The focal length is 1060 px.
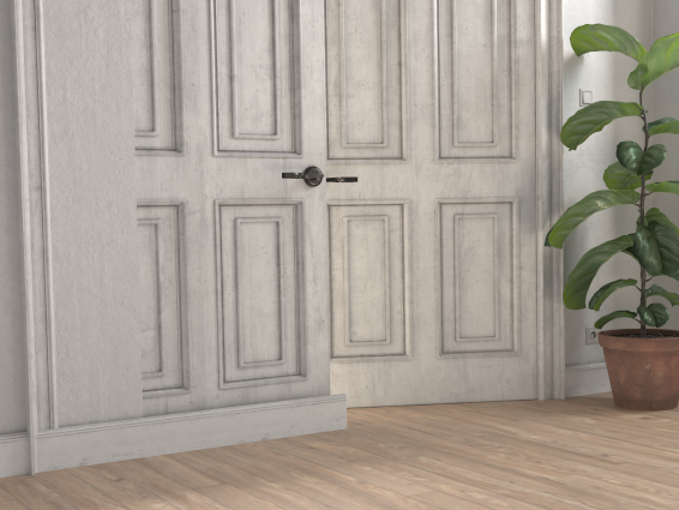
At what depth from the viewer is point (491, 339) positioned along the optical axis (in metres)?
4.70

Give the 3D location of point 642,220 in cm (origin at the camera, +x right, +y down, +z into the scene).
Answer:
(128, -15, 451)

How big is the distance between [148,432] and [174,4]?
4.98 feet

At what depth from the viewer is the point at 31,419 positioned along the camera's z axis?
3472mm

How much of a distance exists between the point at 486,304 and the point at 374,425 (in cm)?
84

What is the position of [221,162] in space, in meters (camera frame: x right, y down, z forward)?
(-0.43, -0.34, 3.90)

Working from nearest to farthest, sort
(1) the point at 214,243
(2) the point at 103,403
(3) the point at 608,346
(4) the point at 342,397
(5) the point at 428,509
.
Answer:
(5) the point at 428,509
(2) the point at 103,403
(1) the point at 214,243
(4) the point at 342,397
(3) the point at 608,346

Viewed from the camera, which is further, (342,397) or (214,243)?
(342,397)

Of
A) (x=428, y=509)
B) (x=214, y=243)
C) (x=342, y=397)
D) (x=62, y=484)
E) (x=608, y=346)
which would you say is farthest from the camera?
(x=608, y=346)

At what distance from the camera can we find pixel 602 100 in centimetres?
489

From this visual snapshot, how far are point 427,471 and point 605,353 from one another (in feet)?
4.62

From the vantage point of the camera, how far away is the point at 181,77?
3805 millimetres

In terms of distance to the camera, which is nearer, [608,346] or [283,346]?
[283,346]

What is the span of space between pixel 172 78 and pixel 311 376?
48.8 inches

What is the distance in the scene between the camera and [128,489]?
3.27 metres

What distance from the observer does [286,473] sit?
135 inches

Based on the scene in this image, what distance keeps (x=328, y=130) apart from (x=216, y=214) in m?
0.88

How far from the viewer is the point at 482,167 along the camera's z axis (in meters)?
4.66

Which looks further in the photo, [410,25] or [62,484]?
[410,25]

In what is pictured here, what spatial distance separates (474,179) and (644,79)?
817 millimetres

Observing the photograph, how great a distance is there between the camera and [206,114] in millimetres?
3866

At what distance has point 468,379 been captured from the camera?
4675 millimetres

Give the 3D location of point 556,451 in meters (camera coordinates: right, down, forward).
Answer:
(0.75, 0.68, 3.67)
